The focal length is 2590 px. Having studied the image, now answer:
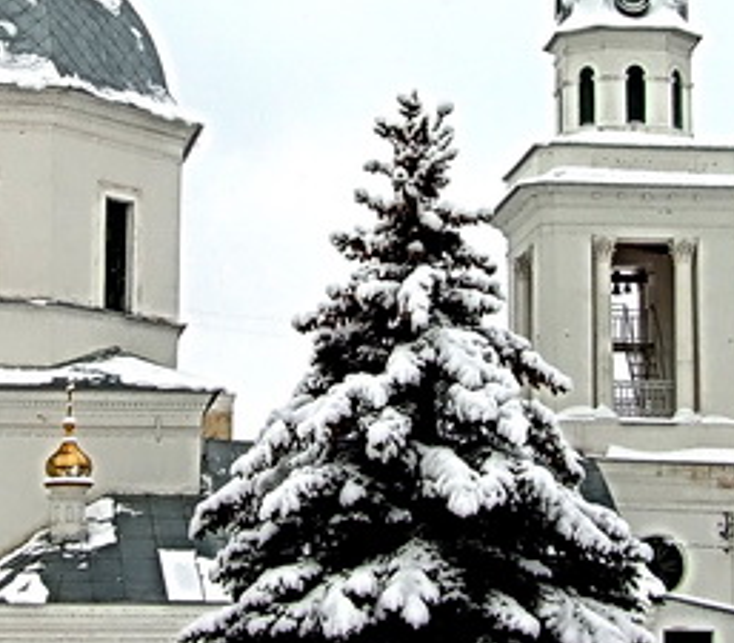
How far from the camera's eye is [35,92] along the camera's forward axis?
1216 inches

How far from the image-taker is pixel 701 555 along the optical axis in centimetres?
3368

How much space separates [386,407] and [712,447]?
14112 millimetres

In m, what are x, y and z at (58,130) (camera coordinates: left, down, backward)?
(3.72, -2.30, -31.09)

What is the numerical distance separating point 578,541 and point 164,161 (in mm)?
13358

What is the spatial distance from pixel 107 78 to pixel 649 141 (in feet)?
24.2

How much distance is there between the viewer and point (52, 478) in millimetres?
29202

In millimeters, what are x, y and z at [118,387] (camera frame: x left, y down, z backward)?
(2895, 766, -30204)

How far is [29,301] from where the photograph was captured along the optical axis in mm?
30602

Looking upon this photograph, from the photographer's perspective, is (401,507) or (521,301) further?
(521,301)

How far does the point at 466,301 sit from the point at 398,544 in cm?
203

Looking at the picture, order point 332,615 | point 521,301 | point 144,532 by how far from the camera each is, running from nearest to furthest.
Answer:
point 332,615 < point 144,532 < point 521,301

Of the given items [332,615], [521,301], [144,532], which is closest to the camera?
[332,615]

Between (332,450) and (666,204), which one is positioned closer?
(332,450)

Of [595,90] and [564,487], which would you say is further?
[595,90]

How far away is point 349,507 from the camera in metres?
20.4

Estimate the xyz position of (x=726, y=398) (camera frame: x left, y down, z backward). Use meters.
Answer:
(-4.70, 1.00, -34.21)

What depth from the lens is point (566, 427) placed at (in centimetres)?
3364

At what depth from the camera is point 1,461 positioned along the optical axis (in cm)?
3018

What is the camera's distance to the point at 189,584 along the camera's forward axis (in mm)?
28800

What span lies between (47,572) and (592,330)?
8874 mm

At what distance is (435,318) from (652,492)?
13.2 meters

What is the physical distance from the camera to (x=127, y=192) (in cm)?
3173
